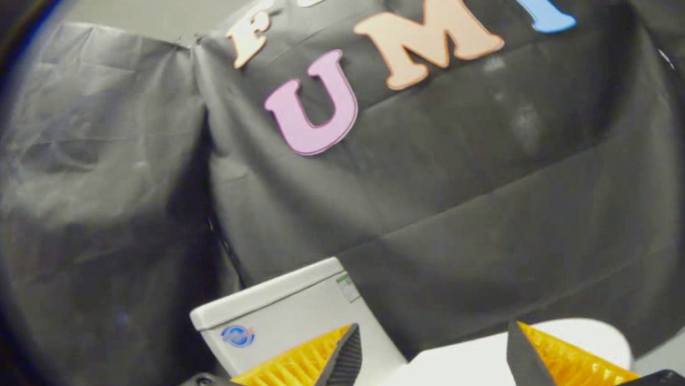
measured depth of point <579, 237> (centimetres): 54.4
farther one between the white tank at <287, 311> and point <425, 315>: point <425, 315>
the black cloth wall at <488, 193> distance from viewpoint (centimetres): 66.2
point <559, 209> observed depth (centimetres): 57.8
point <364, 310> depth value (centimetres): 57.2
